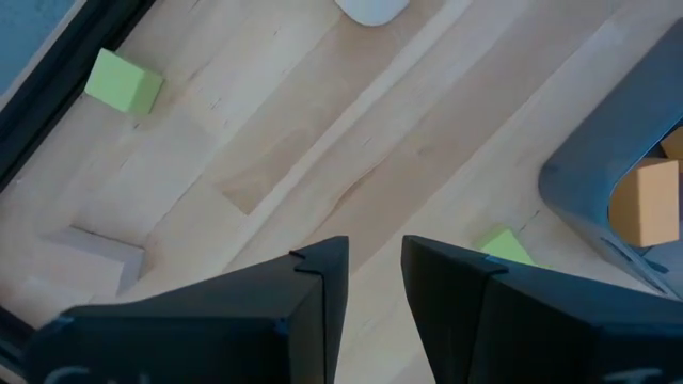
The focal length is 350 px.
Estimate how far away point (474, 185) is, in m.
0.272
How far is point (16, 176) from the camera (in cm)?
25.5
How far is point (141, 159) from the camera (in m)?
0.257
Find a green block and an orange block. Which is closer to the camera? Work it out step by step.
Green block: pixel (124, 85), depth ≈ 22.1 cm
Orange block: pixel (644, 204), depth ≈ 24.6 cm
Comparison: 22.1 < 24.6
Closer: green block
